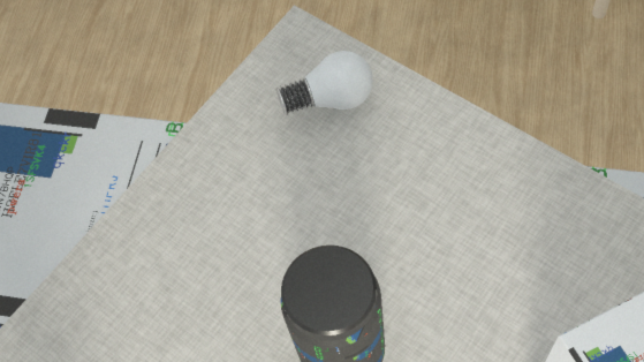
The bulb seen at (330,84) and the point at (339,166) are 6.8 cm apart.
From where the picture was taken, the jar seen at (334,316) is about 52.7 cm away.
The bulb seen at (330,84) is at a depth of 71.2 cm.
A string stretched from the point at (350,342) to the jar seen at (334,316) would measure 2.4 cm.
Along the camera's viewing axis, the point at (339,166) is 72.2 cm out.
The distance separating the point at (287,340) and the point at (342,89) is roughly 20.7 cm.
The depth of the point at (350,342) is 53.8 cm.
